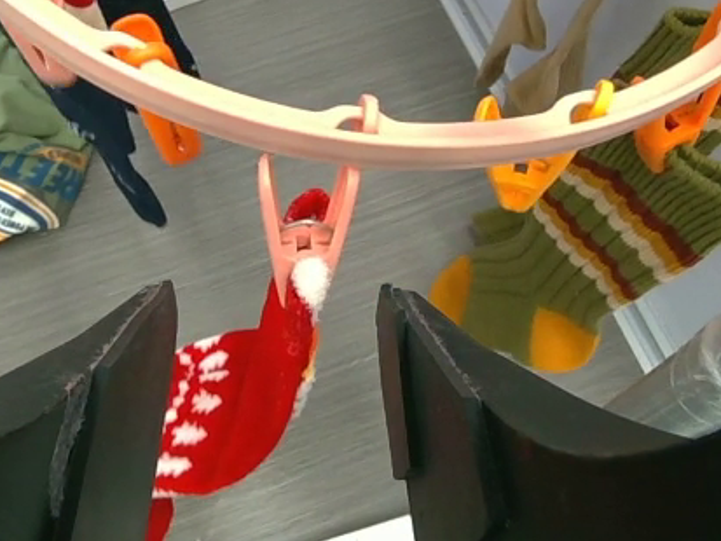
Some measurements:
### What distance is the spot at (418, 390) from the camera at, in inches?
Roughly 4.8in from the viewpoint.

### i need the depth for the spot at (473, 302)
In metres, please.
The camera is 0.514m from the spot at (473, 302).

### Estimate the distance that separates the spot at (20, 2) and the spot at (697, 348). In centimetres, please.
That's roughly 19.6cm.

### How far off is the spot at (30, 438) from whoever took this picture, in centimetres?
That's 6.9cm.

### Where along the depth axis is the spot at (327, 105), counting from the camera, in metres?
Approximately 0.614m.

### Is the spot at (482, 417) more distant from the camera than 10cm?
No

